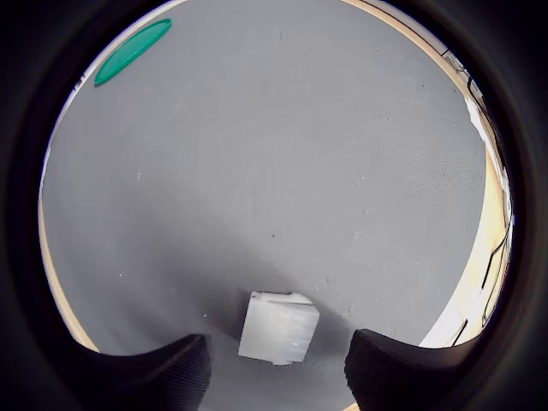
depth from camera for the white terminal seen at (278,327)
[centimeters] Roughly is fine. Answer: About 7 cm from the camera.
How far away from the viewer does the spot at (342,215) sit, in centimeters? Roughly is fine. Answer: Approximately 9 cm.
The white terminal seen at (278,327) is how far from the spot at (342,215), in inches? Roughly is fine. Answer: 2 in
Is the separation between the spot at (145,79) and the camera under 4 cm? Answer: No.
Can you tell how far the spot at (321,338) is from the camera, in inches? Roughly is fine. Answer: About 3 in.
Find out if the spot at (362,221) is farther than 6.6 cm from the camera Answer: Yes.
